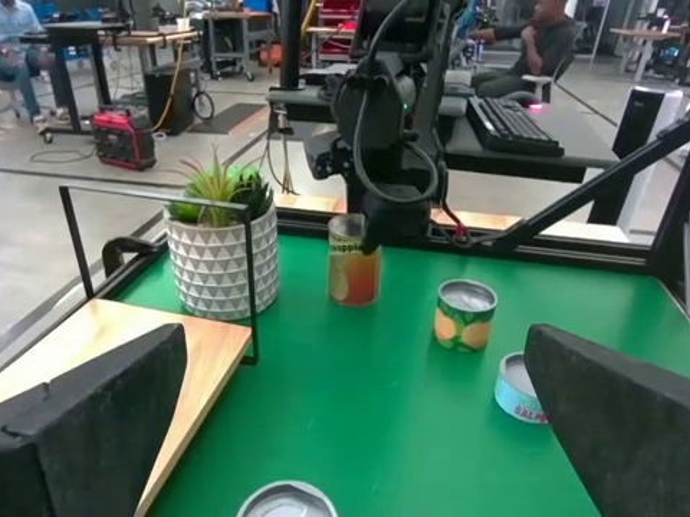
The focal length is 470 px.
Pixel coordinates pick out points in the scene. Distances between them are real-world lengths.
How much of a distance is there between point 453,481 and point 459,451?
0.032 meters

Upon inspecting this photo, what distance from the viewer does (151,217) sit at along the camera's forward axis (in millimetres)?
2883

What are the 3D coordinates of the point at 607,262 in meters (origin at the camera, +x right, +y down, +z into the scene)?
(0.388, 0.006, 0.712)

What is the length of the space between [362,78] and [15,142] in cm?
476.3

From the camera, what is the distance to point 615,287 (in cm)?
66.9

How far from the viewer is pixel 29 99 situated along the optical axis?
13.739 feet

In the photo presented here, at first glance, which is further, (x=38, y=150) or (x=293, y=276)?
(x=38, y=150)

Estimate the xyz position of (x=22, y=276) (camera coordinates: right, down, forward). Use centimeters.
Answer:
(-159.6, 8.9, 219.1)

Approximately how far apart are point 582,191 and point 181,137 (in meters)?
4.227

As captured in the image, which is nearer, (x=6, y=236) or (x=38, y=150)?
(x=6, y=236)

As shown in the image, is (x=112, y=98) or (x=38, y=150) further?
(x=112, y=98)

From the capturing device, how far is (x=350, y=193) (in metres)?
0.572

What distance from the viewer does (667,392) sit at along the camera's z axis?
7.4 cm

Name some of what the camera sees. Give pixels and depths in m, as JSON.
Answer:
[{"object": "orange-labelled can", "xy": [352, 276], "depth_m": 0.590}]

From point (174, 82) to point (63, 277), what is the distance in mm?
2738

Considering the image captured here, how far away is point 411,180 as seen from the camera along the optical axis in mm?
496

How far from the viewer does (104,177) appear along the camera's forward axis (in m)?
3.347

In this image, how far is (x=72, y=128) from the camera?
163.24 inches
